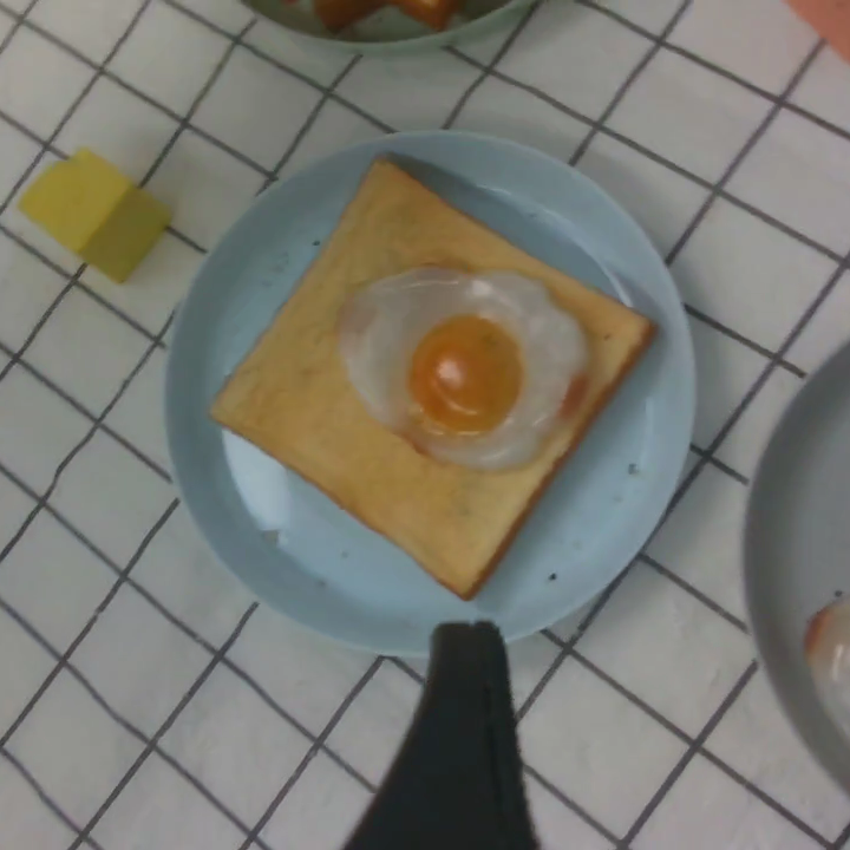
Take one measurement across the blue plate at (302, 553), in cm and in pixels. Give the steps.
Physical span: about 18.4 cm
Edges: (167, 435), (691, 347)
Span in pixels = sqrt((691 - 167)^2 + (435 - 347)^2) = 531 px
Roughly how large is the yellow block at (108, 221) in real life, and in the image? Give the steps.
Physical span: about 4.8 cm
Edges: (44, 172), (148, 252)
Span in pixels = sqrt((148 - 44)^2 + (252 - 172)^2) = 131 px
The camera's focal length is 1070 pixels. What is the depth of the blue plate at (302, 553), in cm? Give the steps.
Depth = focal length * physical span / span in pixels = 1070 * 18.4 / 531 = 37.1 cm
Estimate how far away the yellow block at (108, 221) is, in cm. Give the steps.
Depth = focal length * physical span / span in pixels = 1070 * 4.8 / 131 = 39.2 cm
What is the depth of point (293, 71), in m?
0.426
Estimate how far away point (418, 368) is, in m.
0.365
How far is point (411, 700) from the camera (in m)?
0.365
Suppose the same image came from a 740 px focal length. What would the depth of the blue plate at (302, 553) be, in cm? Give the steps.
Depth = focal length * physical span / span in pixels = 740 * 18.4 / 531 = 25.6 cm
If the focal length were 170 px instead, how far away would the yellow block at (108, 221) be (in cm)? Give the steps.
Depth = focal length * physical span / span in pixels = 170 * 4.8 / 131 = 6.2 cm
